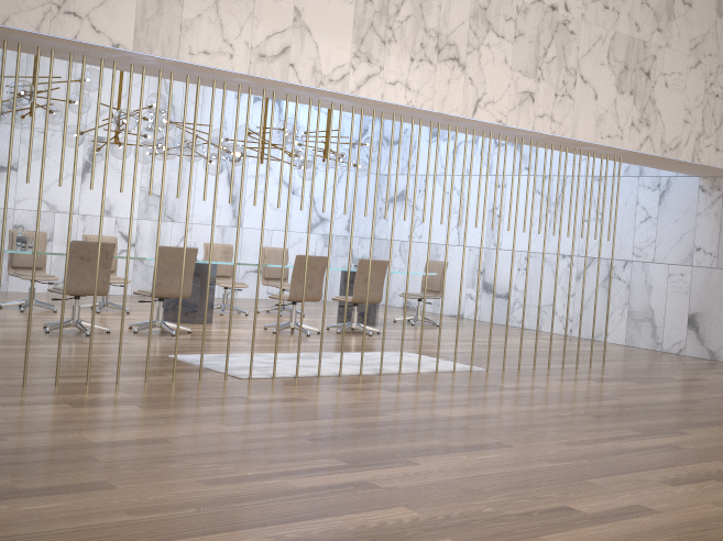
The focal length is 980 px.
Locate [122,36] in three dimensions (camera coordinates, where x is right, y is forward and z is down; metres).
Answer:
(-1.74, 7.04, -1.70)

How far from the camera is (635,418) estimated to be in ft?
26.1

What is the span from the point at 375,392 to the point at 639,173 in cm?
767

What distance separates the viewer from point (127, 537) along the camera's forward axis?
157 inches

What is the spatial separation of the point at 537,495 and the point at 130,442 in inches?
90.8

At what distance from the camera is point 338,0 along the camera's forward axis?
26.9 ft

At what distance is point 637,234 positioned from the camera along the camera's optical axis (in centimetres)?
1428

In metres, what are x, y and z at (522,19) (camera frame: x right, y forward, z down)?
(1.60, 9.62, -2.51)

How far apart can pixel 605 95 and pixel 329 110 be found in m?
4.50

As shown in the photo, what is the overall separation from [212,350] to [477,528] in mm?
5851

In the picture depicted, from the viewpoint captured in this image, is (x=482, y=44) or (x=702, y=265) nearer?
(x=482, y=44)

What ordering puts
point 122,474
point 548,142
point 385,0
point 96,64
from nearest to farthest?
point 122,474
point 96,64
point 385,0
point 548,142

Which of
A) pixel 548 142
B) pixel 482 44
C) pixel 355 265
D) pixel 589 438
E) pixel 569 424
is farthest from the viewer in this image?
pixel 355 265

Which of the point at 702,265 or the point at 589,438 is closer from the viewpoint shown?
the point at 589,438

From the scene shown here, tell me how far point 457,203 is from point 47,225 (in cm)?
691

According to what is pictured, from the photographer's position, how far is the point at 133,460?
207 inches

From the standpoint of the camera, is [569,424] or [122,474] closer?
[122,474]

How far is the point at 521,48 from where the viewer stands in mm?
9645

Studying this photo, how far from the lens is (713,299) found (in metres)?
13.3

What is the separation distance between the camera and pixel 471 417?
7384 mm

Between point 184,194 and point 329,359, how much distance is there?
290 inches

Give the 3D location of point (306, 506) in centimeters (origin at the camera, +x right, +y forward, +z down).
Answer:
(-26, 465, 111)

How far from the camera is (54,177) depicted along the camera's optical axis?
49.1ft
